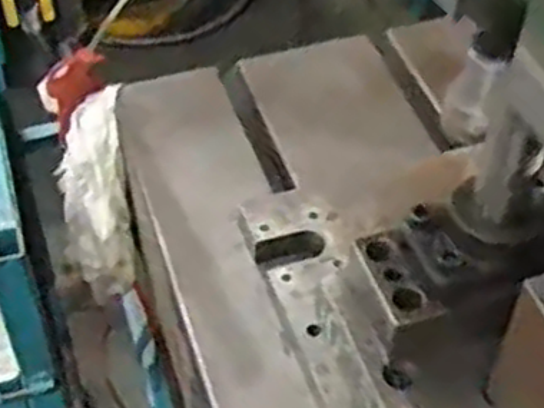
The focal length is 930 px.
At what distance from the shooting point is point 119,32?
2.903m

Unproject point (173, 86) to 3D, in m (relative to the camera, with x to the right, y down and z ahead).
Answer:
(-0.099, -0.117, 0.935)

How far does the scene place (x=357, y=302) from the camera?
59.7 cm

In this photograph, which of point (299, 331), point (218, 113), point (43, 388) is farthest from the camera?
point (43, 388)

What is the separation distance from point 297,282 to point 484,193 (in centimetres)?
24.9

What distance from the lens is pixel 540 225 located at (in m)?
0.535

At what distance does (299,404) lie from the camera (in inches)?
28.63

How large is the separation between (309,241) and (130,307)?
0.579 metres

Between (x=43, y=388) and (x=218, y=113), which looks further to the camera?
(x=43, y=388)

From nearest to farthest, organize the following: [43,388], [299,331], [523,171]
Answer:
[523,171]
[299,331]
[43,388]

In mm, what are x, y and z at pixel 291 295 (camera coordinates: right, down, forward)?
(15, 74, 751)

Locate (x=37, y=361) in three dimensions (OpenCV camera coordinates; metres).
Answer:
(-0.244, 0.164, 0.951)

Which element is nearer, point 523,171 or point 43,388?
point 523,171

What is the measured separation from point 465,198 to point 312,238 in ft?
0.849

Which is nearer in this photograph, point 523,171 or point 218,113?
point 523,171

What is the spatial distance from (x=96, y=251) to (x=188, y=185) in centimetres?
15.5

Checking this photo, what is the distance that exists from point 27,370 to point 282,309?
34.6cm

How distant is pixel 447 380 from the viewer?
0.595 meters

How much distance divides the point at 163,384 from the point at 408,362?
0.649 meters

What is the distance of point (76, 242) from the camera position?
0.983 metres

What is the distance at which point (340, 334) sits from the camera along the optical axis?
60.6cm

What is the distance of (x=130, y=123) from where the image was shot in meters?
0.933

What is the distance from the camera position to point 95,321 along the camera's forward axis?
2060 mm
